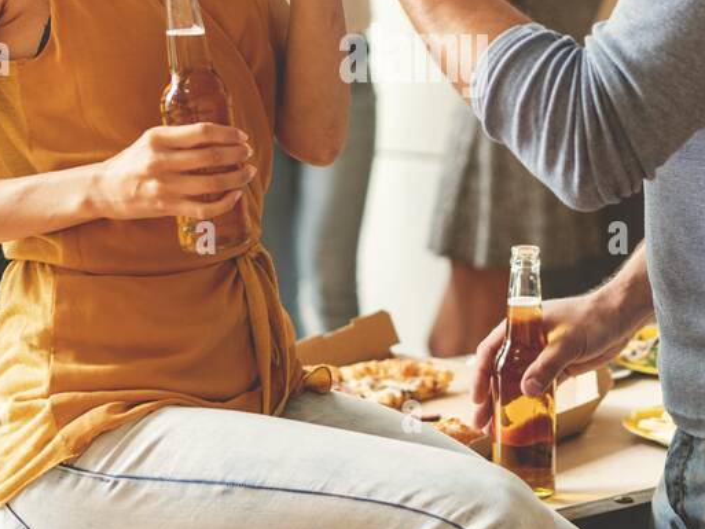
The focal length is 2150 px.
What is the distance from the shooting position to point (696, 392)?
1.94 meters

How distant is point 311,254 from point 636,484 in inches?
103

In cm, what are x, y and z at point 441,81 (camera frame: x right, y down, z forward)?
(24, -49, 571)

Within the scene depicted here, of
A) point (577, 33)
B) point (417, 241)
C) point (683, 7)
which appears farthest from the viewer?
point (417, 241)

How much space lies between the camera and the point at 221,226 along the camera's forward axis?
2.02 metres

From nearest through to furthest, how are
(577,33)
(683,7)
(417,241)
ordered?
(683,7) < (577,33) < (417,241)

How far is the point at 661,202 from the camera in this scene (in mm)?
1954

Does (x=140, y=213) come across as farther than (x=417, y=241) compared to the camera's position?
No

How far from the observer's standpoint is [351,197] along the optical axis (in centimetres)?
485

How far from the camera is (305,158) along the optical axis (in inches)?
88.0

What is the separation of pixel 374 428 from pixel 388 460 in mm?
253

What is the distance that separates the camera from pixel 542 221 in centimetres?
446

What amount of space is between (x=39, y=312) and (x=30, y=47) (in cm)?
24

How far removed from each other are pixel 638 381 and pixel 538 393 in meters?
0.63

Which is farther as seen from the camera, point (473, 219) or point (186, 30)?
point (473, 219)

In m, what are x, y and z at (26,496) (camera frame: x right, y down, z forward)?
(-0.30, 0.21, 1.99)

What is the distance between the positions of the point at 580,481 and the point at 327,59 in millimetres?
539

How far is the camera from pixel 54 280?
1.98 m

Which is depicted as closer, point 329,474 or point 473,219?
point 329,474

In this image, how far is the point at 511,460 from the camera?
2264 mm

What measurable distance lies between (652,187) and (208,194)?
428 millimetres

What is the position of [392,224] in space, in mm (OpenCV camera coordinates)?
(111, -111, 5970)

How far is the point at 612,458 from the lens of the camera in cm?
244
